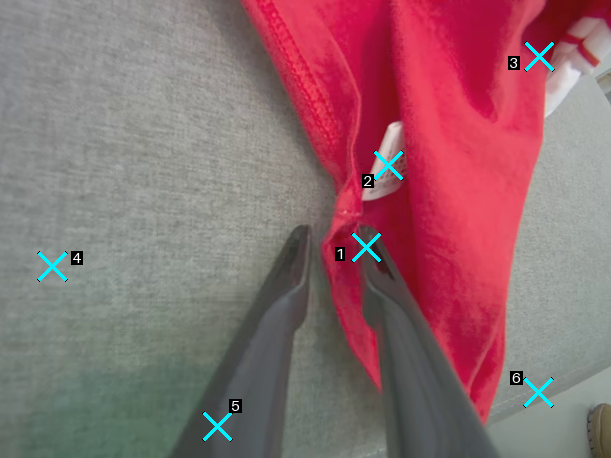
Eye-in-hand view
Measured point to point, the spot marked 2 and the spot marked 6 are 0.167 m apart.
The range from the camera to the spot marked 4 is 0.076 m.
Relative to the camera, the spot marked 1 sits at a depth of 0.091 m.
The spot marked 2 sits 0.099 m from the camera.
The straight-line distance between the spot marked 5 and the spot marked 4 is 0.057 m.
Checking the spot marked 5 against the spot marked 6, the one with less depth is the spot marked 5.
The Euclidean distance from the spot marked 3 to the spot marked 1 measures 0.139 m.
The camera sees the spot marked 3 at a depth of 0.138 m.
